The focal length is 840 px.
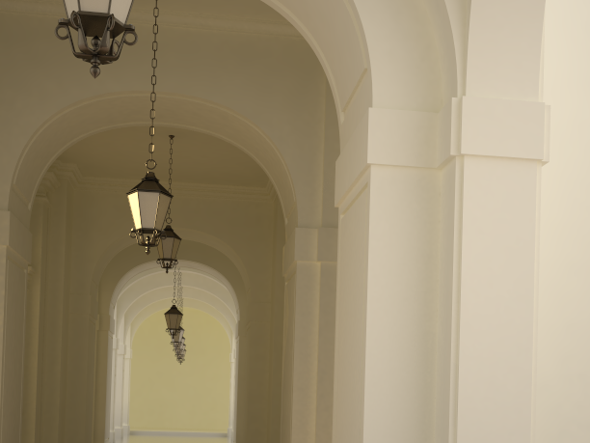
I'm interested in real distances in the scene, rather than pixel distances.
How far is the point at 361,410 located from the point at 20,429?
6.73 m

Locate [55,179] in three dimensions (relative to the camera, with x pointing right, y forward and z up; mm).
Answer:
(-4872, 17698, 825)

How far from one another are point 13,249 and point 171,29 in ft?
11.2

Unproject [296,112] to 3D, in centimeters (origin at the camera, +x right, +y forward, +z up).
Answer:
(2, 1135, 137)

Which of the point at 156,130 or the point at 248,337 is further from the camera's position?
the point at 248,337

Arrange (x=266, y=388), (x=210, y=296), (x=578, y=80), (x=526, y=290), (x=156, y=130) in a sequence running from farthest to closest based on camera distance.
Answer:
(x=210, y=296), (x=266, y=388), (x=156, y=130), (x=578, y=80), (x=526, y=290)

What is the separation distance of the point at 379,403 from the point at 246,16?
6545 millimetres

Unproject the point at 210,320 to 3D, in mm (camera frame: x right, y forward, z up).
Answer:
(-4571, 45556, -5331)

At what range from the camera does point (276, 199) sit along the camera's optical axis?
1927 cm

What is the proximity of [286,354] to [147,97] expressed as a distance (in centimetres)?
381

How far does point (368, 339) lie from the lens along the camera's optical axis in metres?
6.31

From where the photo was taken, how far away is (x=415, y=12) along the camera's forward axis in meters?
6.87

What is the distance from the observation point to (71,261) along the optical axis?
1900 centimetres

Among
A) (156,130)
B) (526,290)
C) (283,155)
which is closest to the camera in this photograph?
(526,290)

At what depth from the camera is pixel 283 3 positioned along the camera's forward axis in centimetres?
802

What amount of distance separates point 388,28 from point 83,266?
1357 centimetres

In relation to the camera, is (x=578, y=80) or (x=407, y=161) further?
(x=578, y=80)

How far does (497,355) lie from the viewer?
6.00 metres

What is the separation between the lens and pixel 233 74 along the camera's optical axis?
11.3 metres

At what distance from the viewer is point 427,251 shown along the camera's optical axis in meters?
6.50

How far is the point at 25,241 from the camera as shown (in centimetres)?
1155

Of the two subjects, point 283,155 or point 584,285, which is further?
point 283,155

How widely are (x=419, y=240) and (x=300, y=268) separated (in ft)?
14.9
